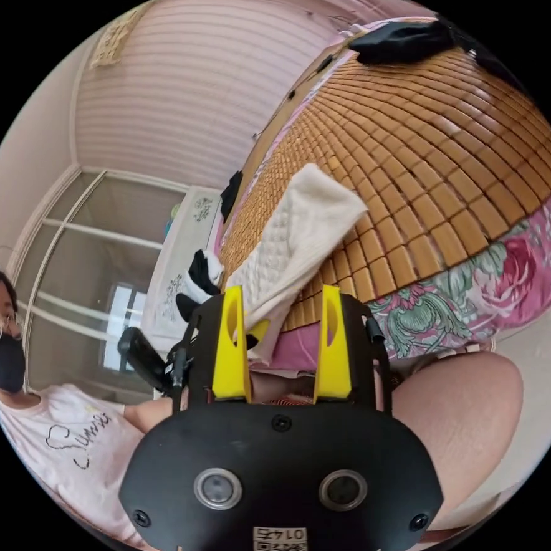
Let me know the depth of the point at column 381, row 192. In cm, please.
approximately 17.7 centimeters

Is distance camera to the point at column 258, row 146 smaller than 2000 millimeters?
yes

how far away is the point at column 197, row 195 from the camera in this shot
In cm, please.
approximately 185.0 centimeters

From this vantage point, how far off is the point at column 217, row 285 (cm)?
approximately 91.9 centimeters

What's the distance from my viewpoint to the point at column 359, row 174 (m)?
approximately 0.216 meters

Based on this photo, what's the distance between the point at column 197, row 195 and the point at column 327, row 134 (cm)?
approximately 194.1 centimeters

